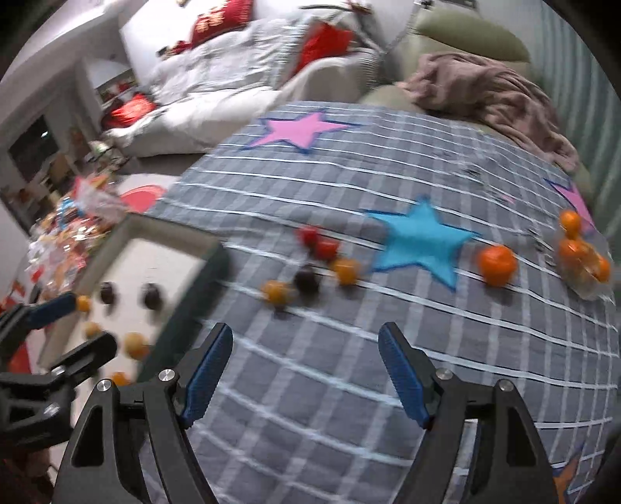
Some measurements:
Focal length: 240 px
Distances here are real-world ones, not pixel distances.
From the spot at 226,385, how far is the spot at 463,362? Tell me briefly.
Estimated: 18.8 cm.
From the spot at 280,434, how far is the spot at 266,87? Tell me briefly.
Estimated: 134.6 cm.
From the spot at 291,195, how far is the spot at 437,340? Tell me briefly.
Estimated: 22.7 cm.
